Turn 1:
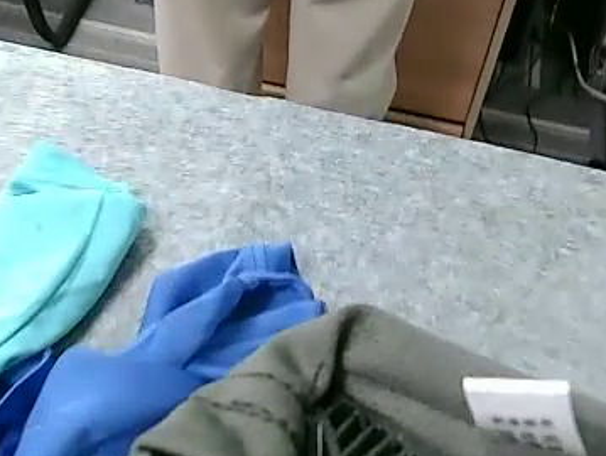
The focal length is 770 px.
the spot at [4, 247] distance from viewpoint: 0.41 metres.
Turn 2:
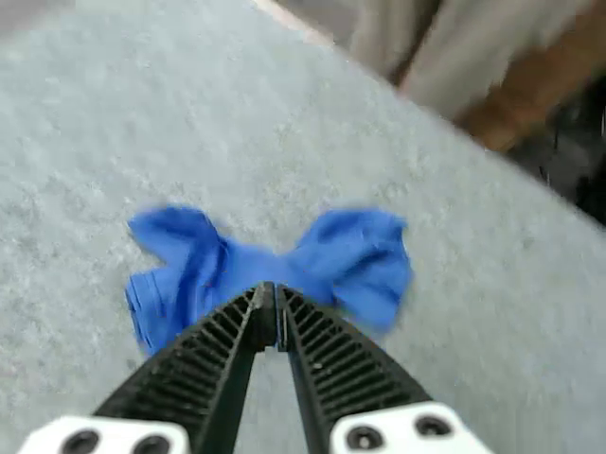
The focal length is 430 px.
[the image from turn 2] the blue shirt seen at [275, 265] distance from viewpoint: 0.34 metres.
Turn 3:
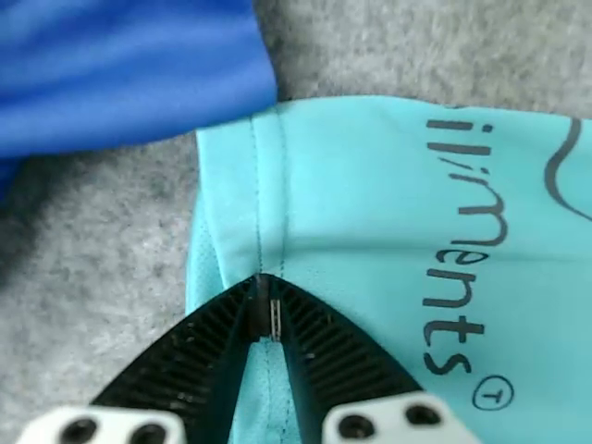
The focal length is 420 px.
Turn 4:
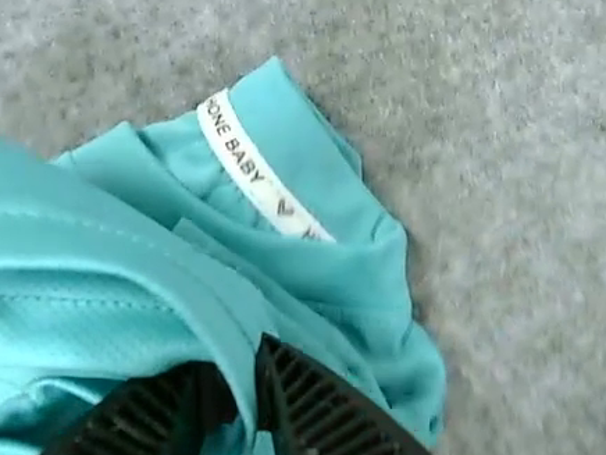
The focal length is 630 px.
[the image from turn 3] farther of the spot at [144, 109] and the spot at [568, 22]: The spot at [568, 22].
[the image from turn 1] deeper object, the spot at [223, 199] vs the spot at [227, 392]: The spot at [223, 199].
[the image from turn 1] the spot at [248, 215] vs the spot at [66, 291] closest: The spot at [66, 291].
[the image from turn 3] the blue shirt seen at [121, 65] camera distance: 0.08 metres.
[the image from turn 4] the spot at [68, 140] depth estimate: 0.20 metres.
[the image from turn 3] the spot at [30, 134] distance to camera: 0.08 metres.
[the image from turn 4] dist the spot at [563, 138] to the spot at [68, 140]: 0.17 metres.
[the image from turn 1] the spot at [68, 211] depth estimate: 0.42 metres.
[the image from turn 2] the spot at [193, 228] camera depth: 0.35 metres.
